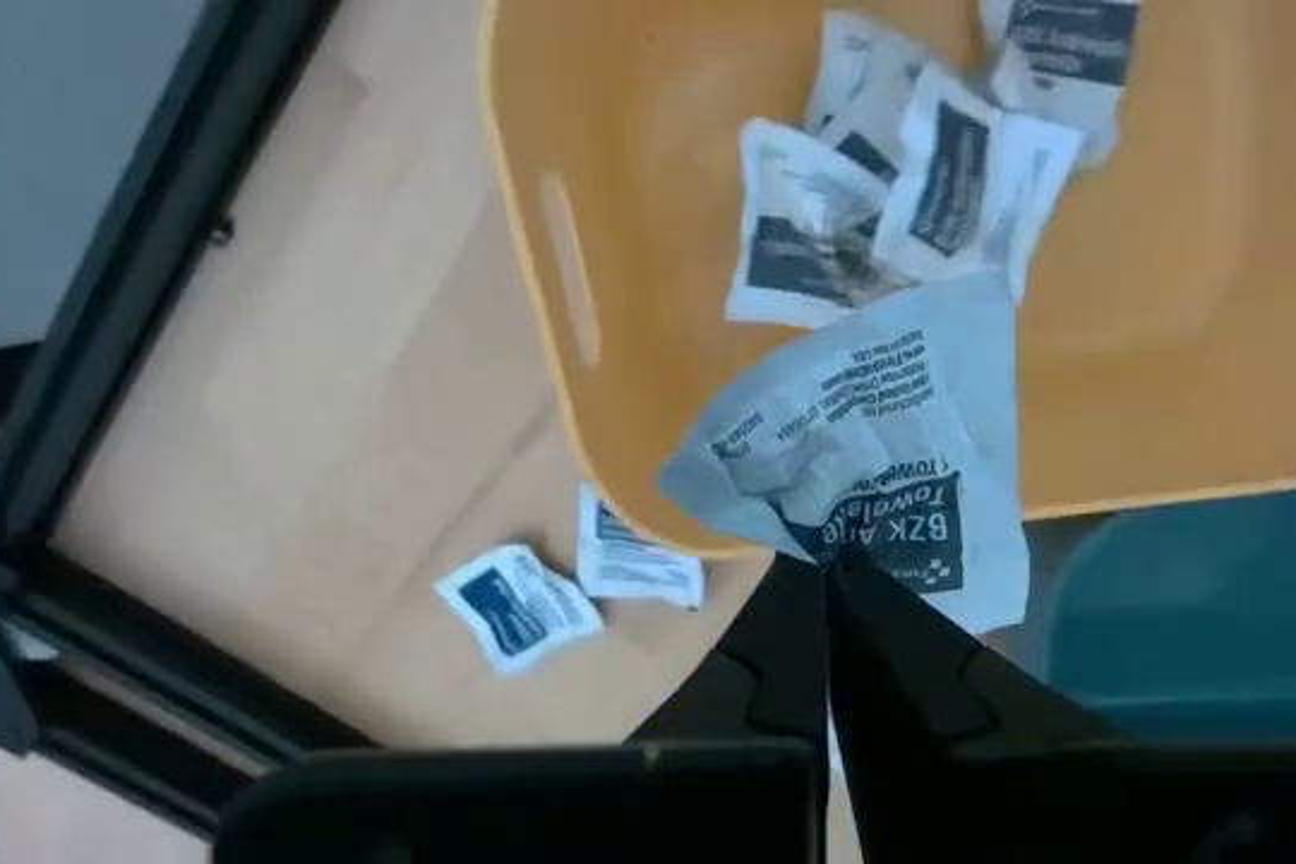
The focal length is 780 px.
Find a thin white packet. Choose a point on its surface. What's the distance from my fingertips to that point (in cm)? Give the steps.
Where the fingertips would meet: at (815, 575), depth ≈ 11.0 cm
Thin white packet: at (980, 183), depth ≈ 20.3 cm
Ahead = object depth - fingertip depth = 20.3 - 11.0 = 9.3 cm
Right of the fingertips ≈ 5.2 cm
Down from the fingertips ≈ -8.6 cm
Total distance = √(ahead² + right² + down²) = √(9.3² + 5.2² + (-8.6)²) = 13.7 cm
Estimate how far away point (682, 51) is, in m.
0.215
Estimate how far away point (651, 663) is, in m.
0.300
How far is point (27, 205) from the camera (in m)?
0.234
